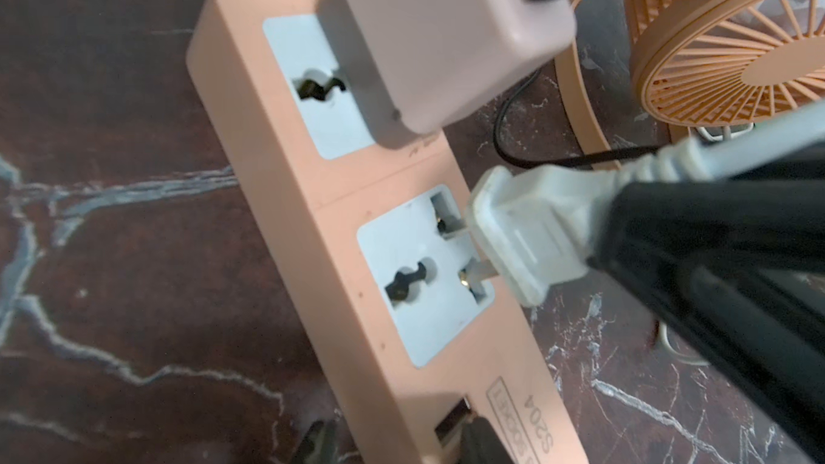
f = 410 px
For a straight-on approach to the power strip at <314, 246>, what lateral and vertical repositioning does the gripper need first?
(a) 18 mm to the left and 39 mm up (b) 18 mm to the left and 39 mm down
a
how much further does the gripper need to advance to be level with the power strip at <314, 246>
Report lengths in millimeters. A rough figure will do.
16 mm
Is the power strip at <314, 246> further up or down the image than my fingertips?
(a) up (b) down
a
